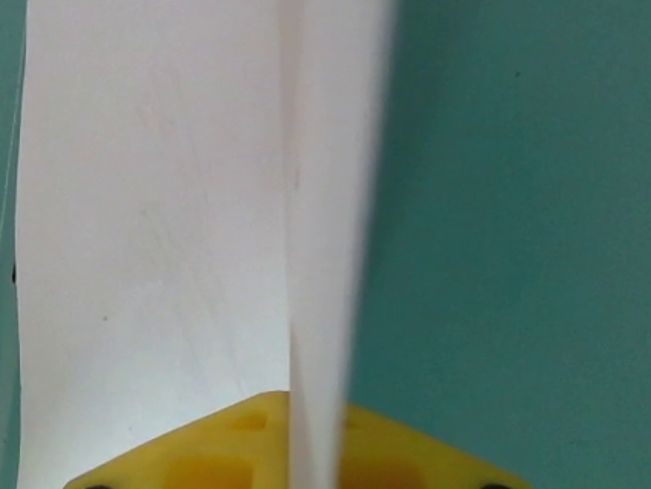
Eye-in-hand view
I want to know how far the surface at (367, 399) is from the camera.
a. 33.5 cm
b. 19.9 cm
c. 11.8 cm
b. 19.9 cm
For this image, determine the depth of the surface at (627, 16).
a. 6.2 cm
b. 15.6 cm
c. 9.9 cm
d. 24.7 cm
b. 15.6 cm
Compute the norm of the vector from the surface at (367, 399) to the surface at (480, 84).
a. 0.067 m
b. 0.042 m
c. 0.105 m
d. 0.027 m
c. 0.105 m
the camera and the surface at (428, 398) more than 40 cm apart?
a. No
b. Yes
a. No
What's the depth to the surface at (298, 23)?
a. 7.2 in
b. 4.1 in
a. 7.2 in
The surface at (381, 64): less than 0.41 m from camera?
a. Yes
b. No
a. Yes
